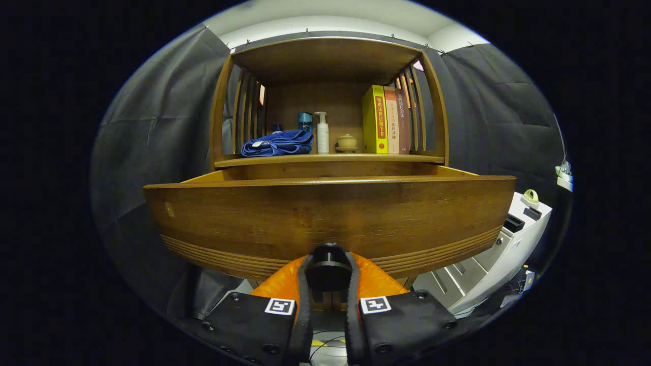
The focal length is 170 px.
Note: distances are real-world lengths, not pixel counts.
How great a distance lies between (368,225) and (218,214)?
15.1 centimetres

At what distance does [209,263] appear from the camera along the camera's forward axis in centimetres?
16.0

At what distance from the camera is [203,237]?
0.154 metres

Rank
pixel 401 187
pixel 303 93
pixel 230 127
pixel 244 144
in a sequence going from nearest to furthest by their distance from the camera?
pixel 401 187
pixel 244 144
pixel 303 93
pixel 230 127

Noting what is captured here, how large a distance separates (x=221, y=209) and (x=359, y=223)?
0.453 feet

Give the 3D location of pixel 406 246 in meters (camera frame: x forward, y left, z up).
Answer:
(0.156, -0.082, -0.070)

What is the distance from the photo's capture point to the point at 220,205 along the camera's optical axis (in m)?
0.141

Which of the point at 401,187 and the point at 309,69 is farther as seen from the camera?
the point at 309,69

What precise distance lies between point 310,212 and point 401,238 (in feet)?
0.318

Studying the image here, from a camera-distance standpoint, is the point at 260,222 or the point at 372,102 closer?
the point at 260,222

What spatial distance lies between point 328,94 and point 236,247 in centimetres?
73.7

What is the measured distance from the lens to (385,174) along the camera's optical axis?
1.299 ft

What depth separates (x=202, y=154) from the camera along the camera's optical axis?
764mm

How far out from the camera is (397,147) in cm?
51.7

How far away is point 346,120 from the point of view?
0.655 meters

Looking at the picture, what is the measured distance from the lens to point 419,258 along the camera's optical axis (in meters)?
0.159

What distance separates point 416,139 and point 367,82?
416 mm

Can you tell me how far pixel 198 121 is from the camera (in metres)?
0.675

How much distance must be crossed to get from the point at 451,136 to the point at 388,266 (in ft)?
4.529

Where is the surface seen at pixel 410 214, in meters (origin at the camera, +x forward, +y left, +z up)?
(0.146, -0.078, -0.027)

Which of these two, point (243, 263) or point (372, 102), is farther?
point (372, 102)

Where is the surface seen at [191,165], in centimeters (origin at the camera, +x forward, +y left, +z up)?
(68.0, 77.2, 15.5)

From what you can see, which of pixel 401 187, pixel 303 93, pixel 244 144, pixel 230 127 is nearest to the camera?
pixel 401 187
